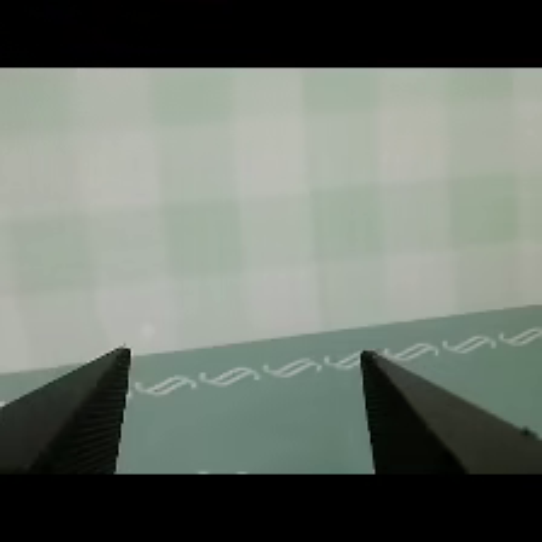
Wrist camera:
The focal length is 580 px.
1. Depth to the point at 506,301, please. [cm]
It's 33.4 cm away.
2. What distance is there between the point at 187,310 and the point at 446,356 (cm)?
Roughly 15.0 cm.
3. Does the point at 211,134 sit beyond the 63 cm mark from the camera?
no
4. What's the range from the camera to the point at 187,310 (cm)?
It's roughly 30.9 cm from the lens.
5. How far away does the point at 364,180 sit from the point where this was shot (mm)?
313 mm, roughly.
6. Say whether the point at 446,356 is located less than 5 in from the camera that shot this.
no
